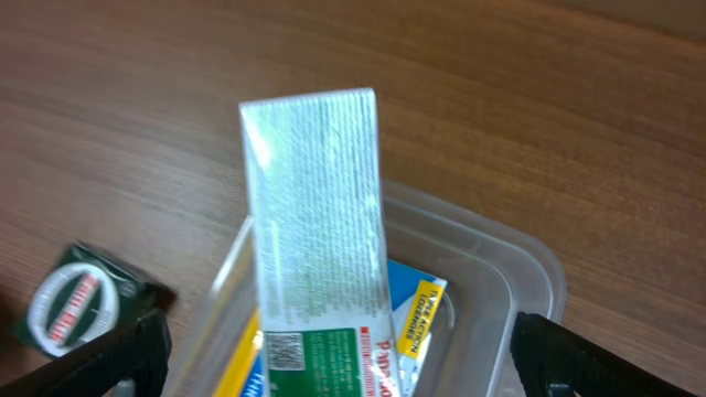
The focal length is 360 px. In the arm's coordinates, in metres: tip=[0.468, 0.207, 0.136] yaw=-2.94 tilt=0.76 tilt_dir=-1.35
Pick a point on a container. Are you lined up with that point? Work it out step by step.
Container: at (499, 266)
Going straight down, the gripper lands at: (351, 326)
Error right in the image: about 0.098 m
Error up in the image: about 0.037 m
Image right, in the arm's axes = (cos(yaw), sin(yaw)) = (cos(-2.94), sin(-2.94)) = (-0.980, -0.200)
Image up, in the arm's axes = (-sin(yaw), cos(yaw)) = (0.200, -0.980)
Move = error right * image right + error up * image up = 0.098 * (-0.980, -0.200) + 0.037 * (0.200, -0.980) = (-0.089, -0.056) m
Goal = tip + move = (0.468, 0.207) + (-0.089, -0.056) = (0.379, 0.151) m
Length of the move = sqrt((-0.089)^2 + (-0.056)^2) = 0.105 m
Lined up (within 0.02 m)? 0.105 >= 0.02, so no
